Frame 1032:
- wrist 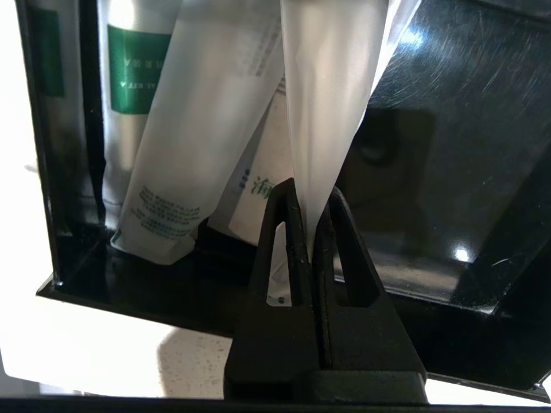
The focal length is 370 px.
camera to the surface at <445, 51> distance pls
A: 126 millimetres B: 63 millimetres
A
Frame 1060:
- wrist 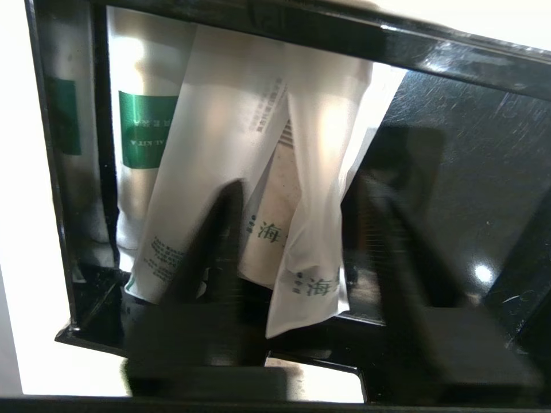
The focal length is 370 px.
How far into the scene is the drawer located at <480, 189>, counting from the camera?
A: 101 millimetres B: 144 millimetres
B
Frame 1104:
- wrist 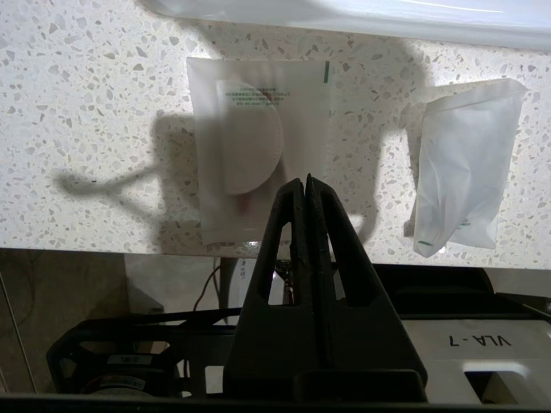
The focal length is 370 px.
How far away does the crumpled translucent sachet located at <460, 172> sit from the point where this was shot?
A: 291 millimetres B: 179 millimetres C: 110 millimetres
B
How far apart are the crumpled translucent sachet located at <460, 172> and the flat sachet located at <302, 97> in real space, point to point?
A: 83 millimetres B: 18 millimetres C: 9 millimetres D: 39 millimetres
A
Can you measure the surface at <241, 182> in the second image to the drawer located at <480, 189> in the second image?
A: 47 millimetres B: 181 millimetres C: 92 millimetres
C
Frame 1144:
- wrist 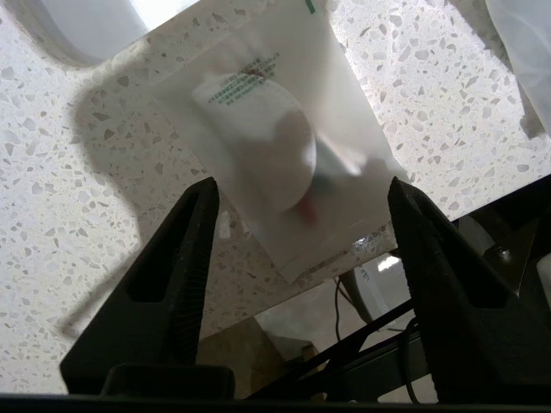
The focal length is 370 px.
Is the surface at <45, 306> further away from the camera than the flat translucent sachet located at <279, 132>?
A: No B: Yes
B
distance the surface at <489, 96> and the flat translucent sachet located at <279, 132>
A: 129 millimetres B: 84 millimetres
B
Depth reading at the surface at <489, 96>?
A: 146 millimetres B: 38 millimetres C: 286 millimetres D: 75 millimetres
A
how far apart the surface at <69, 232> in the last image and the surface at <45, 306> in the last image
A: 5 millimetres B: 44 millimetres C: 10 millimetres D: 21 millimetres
B
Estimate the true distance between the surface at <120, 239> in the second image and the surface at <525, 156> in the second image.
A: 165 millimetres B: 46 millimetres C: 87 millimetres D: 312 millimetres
A
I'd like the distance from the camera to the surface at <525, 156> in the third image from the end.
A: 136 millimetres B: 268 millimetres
A
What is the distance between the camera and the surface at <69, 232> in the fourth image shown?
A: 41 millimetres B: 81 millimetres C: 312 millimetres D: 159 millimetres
D
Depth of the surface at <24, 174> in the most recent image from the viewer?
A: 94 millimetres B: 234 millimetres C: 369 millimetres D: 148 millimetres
D
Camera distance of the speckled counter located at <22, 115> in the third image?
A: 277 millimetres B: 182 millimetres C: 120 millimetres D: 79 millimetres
B
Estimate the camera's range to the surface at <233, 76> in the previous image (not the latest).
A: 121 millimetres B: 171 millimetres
B
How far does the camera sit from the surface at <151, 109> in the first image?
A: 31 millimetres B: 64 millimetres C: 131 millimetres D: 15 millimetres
C
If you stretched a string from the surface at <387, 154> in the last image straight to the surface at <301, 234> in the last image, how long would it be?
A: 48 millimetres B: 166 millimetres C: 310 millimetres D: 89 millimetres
A
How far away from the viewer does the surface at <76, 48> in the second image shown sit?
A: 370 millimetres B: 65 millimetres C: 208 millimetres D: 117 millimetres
D
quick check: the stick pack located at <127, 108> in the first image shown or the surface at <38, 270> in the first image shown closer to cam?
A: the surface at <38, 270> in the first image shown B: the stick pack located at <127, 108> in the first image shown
B
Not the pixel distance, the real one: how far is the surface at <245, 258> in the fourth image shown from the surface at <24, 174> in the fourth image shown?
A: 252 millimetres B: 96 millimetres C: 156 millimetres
B
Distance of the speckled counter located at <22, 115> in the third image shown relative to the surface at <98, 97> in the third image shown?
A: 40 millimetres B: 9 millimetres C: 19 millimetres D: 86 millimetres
A
